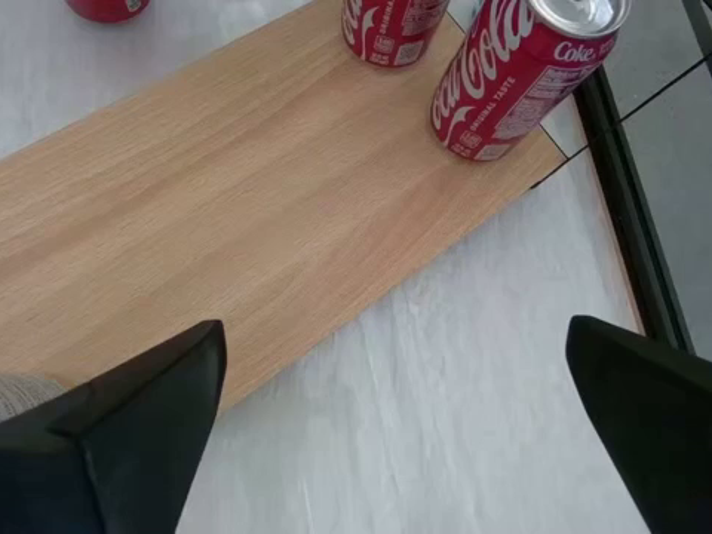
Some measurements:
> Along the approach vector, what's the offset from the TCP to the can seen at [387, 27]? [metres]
0.234 m.
